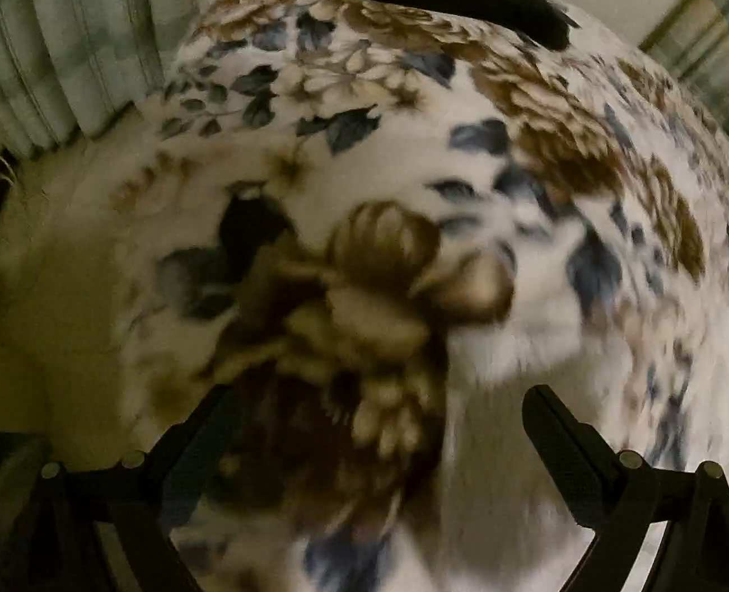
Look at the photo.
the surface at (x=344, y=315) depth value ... 15.9 cm
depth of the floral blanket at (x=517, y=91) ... 21.3 cm
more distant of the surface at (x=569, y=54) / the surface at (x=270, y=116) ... The surface at (x=569, y=54)
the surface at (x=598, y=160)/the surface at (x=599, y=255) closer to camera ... The surface at (x=599, y=255)
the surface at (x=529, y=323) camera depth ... 16.0 cm
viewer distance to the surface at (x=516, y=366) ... 15.5 cm
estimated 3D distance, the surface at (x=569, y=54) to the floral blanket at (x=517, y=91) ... 16.9 cm
